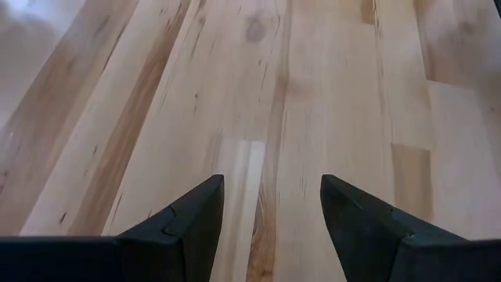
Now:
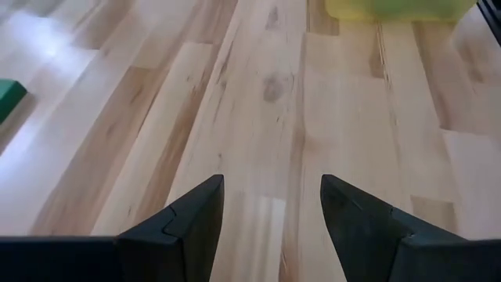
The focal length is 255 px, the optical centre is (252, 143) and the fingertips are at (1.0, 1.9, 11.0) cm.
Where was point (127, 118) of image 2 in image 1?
[91, 52]
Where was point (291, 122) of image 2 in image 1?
[274, 66]
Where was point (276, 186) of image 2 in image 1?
[256, 128]
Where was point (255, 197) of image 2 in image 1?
[233, 141]
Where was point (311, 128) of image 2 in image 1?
[295, 72]
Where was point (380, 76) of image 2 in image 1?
[370, 22]
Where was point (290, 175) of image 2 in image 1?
[270, 120]
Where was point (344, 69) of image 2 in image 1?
[334, 12]
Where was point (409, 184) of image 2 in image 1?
[391, 132]
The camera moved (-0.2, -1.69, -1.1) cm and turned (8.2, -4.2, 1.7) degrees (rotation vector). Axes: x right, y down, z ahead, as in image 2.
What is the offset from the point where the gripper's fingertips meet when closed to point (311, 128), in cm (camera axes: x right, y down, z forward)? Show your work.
Match in image 1: (295, 72)
Lens distortion: small
Corrected for the turn = (295, 72) rotated by (-8.2, 4.2, -1.7) degrees = (311, 108)
Disparity in y = 108 - 128 = -20 px
Pixels from centre = 108 - 143 = -35 px
Depth = (focal length · move down - pixels from centre · move ahead) / disparity = (255 · (-1.69) - (-35) · (-1.1)) / (-20) = (-430.95 - 38.5) / (-20) = -469.45 / (-20) = 23.5 cm
Right of the camera = (x - centre x) · depth / focal length = (311 - 252) · 23.5 / 255 = 5.4 cm
Down from the camera = (y - centre y) · depth / focal length = (128 - 143) · 23.5 / 255 = -1.4 cm
Offset = (right, down, depth) - fingertips = (5.4, -1.4, 23.5) - (1.0, 1.9, 11.0) = (4.4, -3.3, 12.5) cm
Between the fingers? no
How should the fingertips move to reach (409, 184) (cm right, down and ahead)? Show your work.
Match in image 1: (391, 132)
Lens distortion: small
Corrected for the turn = (391, 132) rotated by (-8.2, 4.2, -1.7) degrees = (417, 164)
Disparity in y = 164 - 184 = -20 px
Pixels from centre = 164 - 143 = 21 px
Depth = (focal length · move down - pixels from centre · move ahead) / disparity = (255 · (-1.69) - 21 · (-1.1)) / (-20) = (-430.95 - (-23.1)) / (-20) = -407.85 / (-20) = 20.4 cm
Right of the camera ≈ 12.8 cm
Down from the camera ≈ 3.4 cm
Offset = (right, down, depth) - fingertips = (12.8, 3.4, 20.4) - (1.0, 1.9, 11.0) = (11.8, 1.5, 9.4) cm
Between the fingers? no
